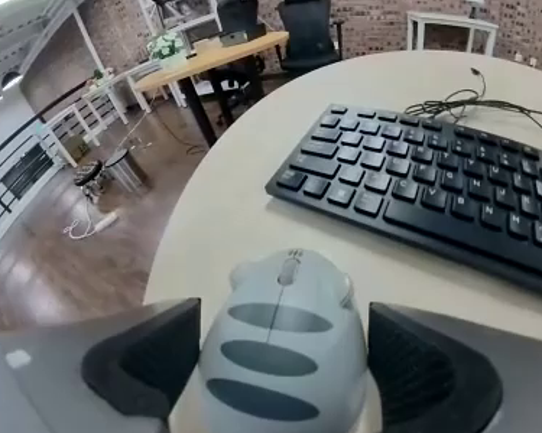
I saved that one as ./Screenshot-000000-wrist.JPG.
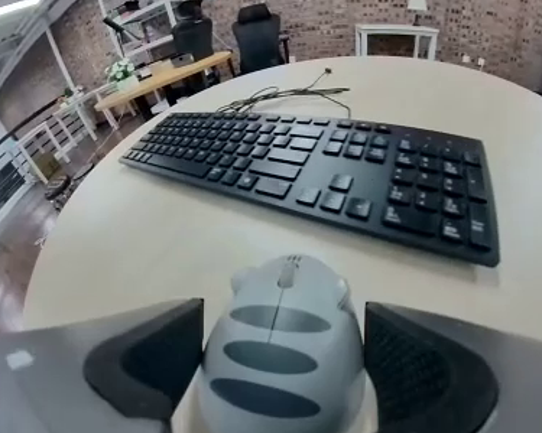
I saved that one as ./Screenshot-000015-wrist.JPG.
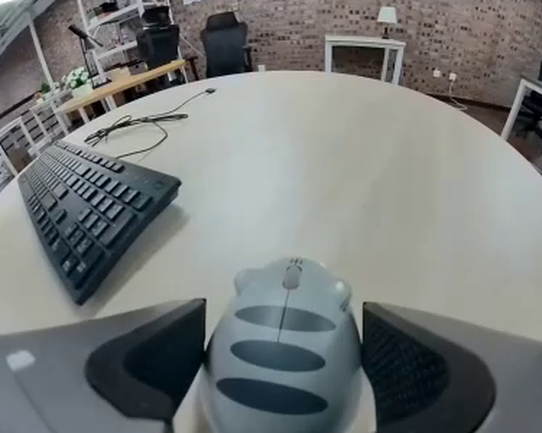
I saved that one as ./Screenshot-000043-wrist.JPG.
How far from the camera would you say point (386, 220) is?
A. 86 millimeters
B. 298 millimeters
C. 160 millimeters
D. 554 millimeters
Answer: C
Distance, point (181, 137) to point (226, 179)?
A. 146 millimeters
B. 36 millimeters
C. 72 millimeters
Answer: A
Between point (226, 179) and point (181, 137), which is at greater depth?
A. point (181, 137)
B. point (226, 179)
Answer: A
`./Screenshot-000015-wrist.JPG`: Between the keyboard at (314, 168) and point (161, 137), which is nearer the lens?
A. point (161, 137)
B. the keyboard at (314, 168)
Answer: B
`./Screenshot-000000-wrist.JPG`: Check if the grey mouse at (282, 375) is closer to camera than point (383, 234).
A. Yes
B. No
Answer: A
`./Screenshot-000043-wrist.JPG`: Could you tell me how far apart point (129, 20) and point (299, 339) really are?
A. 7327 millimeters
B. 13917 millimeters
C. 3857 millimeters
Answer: C
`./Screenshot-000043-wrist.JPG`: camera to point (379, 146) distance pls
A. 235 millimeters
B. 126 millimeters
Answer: A
